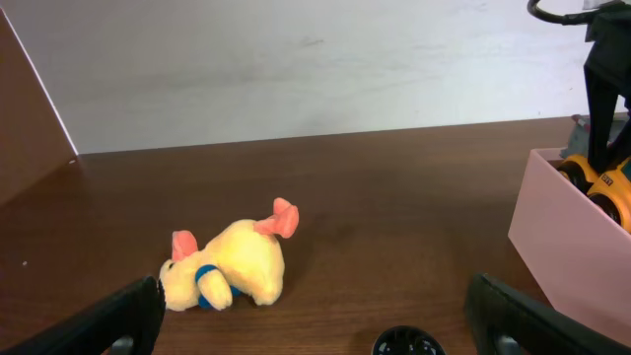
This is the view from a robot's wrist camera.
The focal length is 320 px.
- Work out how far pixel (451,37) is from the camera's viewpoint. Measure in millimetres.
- 529 millimetres
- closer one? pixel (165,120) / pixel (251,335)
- pixel (251,335)
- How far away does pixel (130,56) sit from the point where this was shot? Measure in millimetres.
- 564 millimetres
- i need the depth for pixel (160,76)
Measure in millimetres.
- 579 millimetres
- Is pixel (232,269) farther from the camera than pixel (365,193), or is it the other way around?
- pixel (365,193)
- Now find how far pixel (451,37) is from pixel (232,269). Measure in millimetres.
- 498 millimetres
